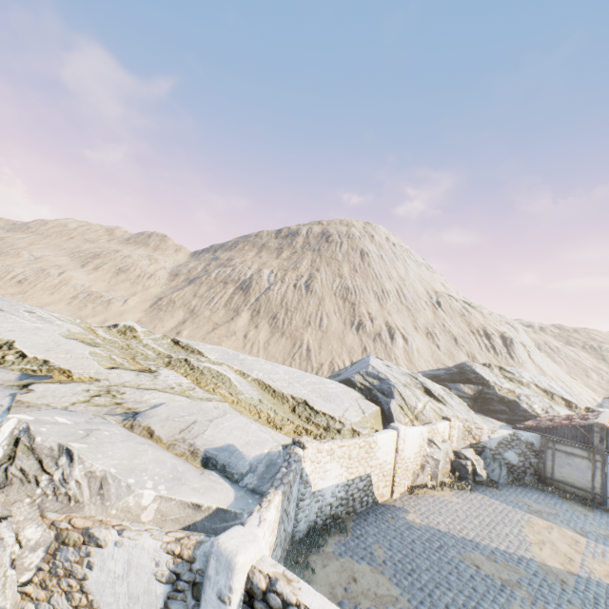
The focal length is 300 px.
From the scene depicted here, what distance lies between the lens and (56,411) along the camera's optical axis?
24.0 feet

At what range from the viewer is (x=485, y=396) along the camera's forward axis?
31.3m

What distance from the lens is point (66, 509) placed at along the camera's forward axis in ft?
18.2

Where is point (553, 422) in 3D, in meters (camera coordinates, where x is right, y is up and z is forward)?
(16.00, -7.62, 19.58)

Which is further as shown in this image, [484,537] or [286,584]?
[484,537]

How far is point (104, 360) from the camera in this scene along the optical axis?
40.8 feet

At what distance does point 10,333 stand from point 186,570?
11910 millimetres

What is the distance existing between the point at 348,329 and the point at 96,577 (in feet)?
168

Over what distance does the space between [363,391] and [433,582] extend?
1271 cm

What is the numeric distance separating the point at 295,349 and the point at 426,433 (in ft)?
109

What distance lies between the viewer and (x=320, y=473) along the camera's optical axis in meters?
11.0

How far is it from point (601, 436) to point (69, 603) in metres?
23.8

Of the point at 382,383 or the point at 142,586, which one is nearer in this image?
the point at 142,586

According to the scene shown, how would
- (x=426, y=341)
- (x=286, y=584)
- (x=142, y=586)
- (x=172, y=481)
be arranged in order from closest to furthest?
(x=286, y=584) < (x=142, y=586) < (x=172, y=481) < (x=426, y=341)

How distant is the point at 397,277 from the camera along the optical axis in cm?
7500

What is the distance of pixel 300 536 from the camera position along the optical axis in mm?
10203

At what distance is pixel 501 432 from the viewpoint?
19188mm

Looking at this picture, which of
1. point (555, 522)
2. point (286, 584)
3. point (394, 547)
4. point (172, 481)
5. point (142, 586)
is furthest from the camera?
point (555, 522)

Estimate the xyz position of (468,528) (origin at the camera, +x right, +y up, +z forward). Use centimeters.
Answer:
(681, -929, 1262)

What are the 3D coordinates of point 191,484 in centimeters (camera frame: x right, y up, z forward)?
(-264, -423, 714)

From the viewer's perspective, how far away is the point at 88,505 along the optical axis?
5.66 m

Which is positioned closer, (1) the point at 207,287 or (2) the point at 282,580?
(2) the point at 282,580

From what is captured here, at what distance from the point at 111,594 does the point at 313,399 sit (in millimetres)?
12445
